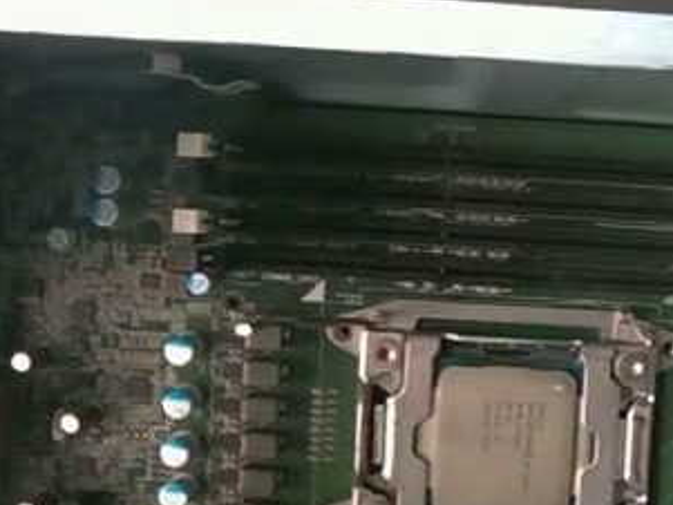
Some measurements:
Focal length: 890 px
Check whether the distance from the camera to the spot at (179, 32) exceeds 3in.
yes
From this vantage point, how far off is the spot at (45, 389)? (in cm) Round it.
It's 27cm away.
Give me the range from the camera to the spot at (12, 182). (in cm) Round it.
About 27cm from the camera.
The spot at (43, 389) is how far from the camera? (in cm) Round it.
I'd say 27cm.
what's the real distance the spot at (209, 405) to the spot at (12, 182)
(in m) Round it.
Somewhere around 0.09m.
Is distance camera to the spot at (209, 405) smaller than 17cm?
no
